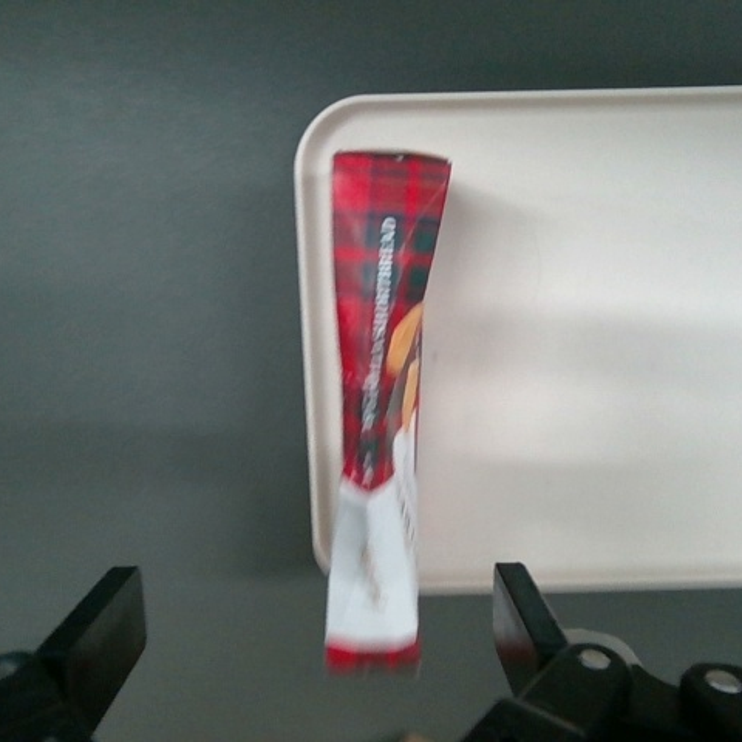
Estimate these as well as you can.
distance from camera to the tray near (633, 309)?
around 0.315 meters
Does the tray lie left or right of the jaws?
right
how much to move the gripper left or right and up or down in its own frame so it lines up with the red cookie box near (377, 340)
right 0.020 meters, then up 0.056 meters
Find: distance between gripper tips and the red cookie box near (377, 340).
around 0.087 meters
